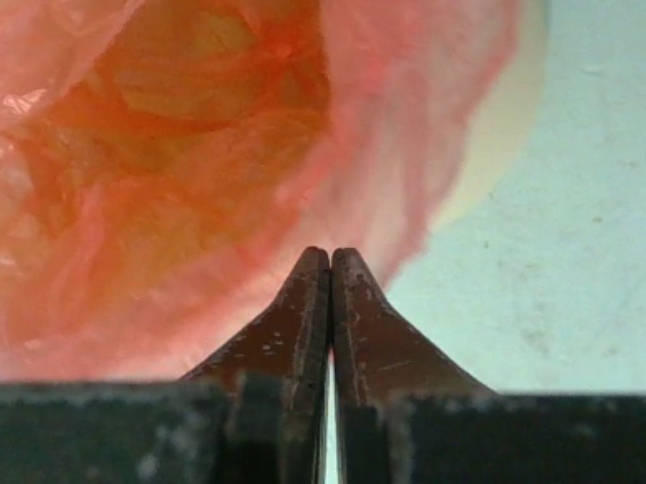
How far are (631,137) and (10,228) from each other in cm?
29.0

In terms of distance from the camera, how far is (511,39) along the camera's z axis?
37.5cm

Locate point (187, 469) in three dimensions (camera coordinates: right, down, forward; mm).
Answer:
(-6, 10, 33)

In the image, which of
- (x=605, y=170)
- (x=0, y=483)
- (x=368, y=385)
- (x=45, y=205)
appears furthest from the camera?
(x=605, y=170)

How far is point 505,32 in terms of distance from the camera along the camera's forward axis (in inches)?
14.53

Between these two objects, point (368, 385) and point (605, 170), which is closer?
point (368, 385)

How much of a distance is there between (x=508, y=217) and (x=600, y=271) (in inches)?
2.17

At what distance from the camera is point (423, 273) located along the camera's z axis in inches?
16.58

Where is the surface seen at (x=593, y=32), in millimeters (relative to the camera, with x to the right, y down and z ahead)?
(139, -108, 359)

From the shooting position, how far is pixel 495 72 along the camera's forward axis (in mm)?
376

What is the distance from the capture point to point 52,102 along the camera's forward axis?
273 mm

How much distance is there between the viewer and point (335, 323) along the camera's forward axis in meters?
0.109

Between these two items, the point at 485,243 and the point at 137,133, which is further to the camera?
the point at 485,243

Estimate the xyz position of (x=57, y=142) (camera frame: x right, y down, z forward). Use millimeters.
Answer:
(-101, -38, 272)

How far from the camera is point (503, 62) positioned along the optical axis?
0.378 metres

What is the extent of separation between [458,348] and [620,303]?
9.3cm

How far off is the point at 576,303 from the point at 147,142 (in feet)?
0.785

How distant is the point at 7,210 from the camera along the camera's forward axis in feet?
0.882

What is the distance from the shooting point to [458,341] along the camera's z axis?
0.416m

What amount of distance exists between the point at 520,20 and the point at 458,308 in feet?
0.536

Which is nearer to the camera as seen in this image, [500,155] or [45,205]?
[45,205]

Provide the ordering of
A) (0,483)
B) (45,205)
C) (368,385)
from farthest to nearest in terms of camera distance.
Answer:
(45,205) > (368,385) > (0,483)

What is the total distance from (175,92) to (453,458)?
26.3cm
